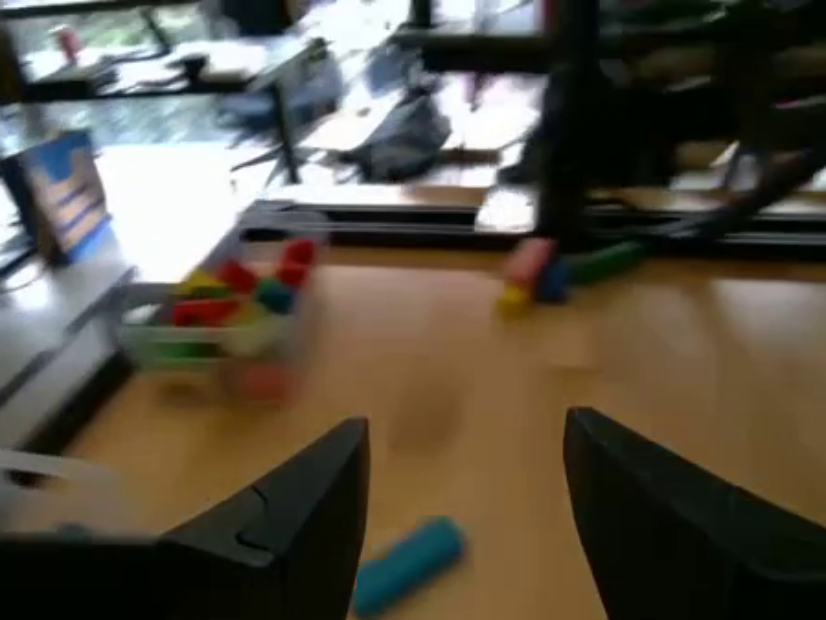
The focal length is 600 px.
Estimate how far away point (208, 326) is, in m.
0.44
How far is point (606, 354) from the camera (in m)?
0.49
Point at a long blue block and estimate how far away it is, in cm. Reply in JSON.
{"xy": [429, 551], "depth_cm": 33.8}
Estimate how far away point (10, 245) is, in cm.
279.5
